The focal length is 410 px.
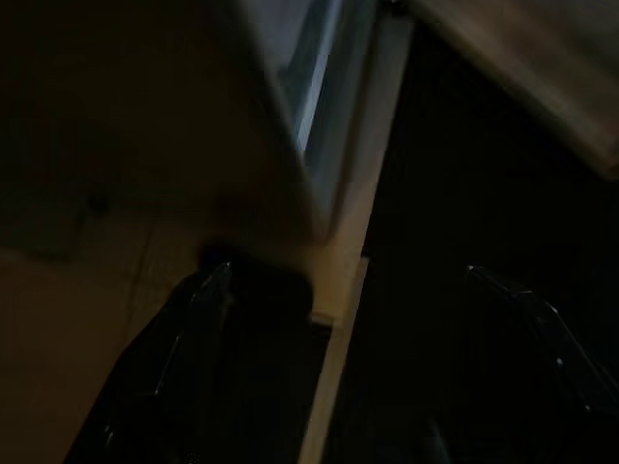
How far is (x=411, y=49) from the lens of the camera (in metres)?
0.750

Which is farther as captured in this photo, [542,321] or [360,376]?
[360,376]

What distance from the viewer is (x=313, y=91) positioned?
44.0 centimetres

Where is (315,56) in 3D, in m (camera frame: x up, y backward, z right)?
(0.197, -0.450, 0.006)

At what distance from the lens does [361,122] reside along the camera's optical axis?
74.0 cm

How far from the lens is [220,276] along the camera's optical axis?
0.103 metres

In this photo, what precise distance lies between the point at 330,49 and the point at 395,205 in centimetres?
32.0

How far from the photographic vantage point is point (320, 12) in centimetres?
45.9

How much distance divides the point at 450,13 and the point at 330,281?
51.4 centimetres

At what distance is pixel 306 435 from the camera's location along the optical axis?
0.666 meters

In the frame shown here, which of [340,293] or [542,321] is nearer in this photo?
[542,321]

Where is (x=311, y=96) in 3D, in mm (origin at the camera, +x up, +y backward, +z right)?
(149, -440, 2)

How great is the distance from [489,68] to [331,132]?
31.7 cm

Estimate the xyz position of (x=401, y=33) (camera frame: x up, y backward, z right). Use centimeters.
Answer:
(37.8, -75.8, 17.4)

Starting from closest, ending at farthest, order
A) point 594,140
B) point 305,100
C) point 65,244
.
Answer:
point 305,100 < point 594,140 < point 65,244

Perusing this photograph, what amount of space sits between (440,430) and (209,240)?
1.631ft

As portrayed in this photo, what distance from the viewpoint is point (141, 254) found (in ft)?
2.479

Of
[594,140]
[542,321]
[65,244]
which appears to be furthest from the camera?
[65,244]

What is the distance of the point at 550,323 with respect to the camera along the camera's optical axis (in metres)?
0.078

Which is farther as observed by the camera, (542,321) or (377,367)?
(377,367)

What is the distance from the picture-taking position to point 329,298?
0.694 meters

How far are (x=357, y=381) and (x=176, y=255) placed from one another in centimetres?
38.8

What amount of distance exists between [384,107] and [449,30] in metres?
0.172
